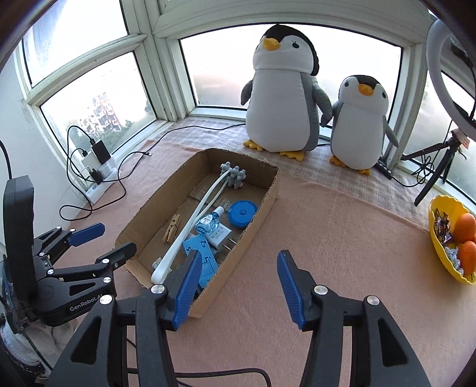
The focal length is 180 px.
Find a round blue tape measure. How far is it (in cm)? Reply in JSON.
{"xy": [242, 211], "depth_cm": 29.8}
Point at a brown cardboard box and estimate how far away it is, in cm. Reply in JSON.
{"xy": [181, 194], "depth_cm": 34.2}
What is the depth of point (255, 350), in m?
0.187
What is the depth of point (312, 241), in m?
0.273
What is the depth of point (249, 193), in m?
0.339
